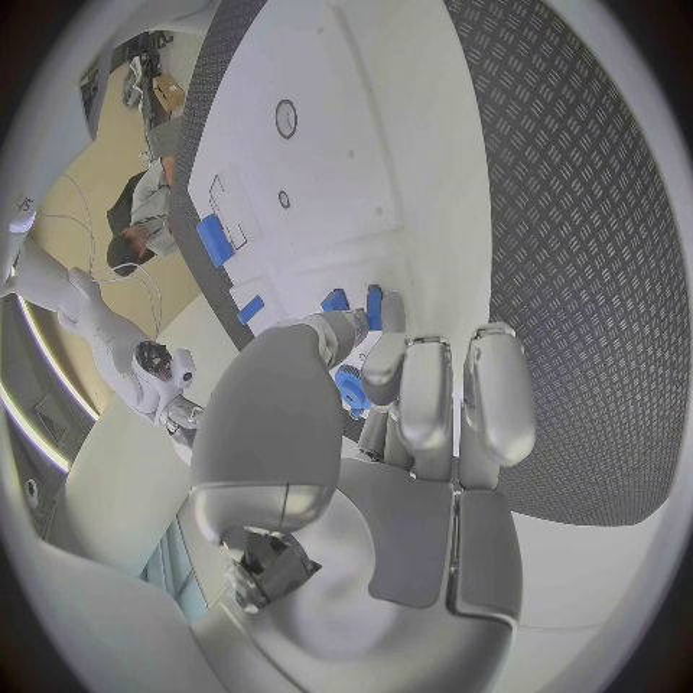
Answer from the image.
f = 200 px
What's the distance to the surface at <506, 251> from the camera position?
8.3 cm
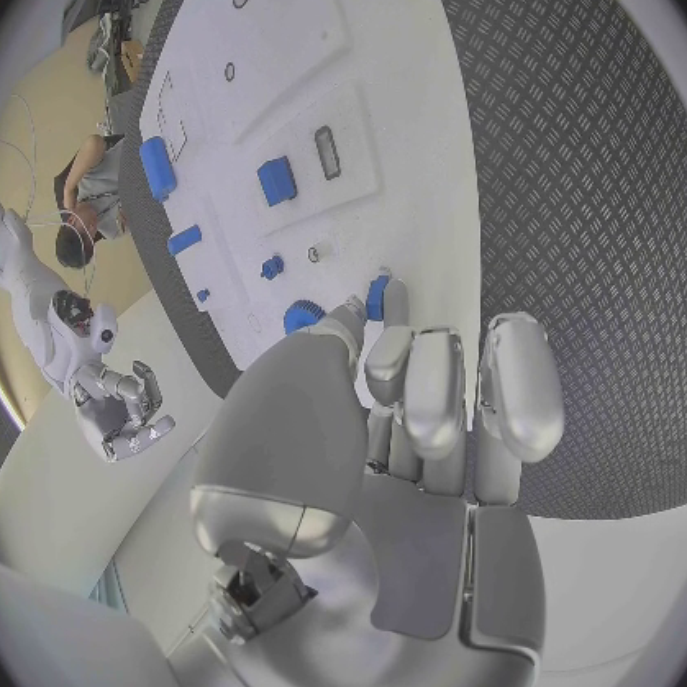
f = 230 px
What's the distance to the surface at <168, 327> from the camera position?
117.9 cm
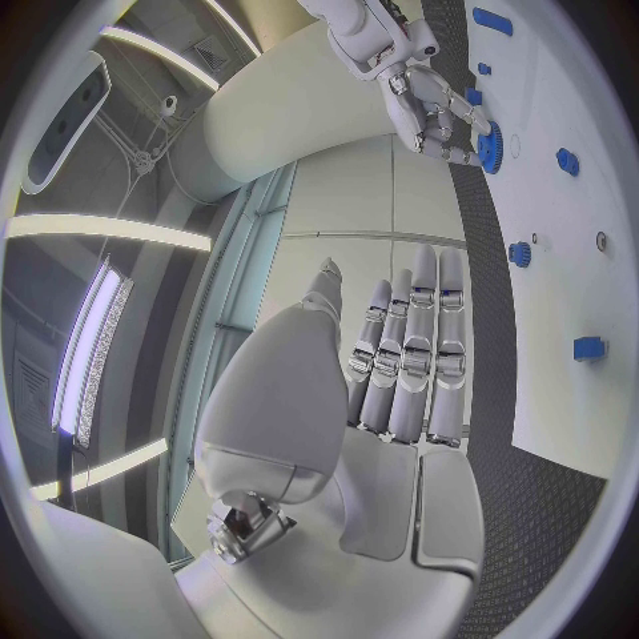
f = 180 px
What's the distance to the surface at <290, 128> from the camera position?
99.6 cm
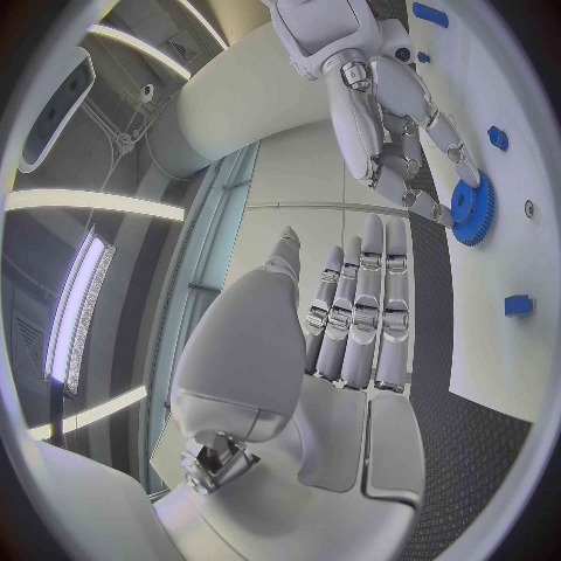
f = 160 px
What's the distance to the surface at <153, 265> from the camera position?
154.2 cm
